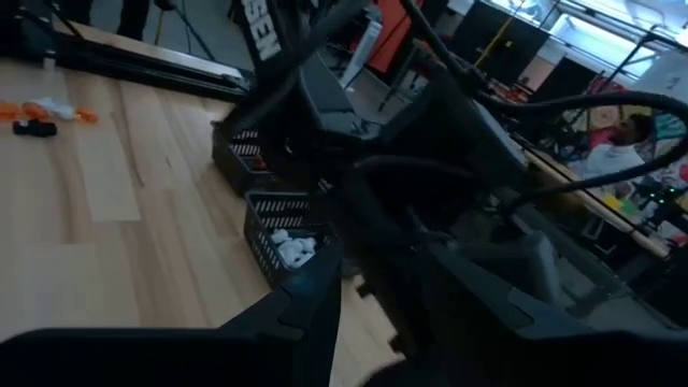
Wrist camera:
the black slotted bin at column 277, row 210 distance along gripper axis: 11 in
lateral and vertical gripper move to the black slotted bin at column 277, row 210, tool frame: 4 in left, 4 in down
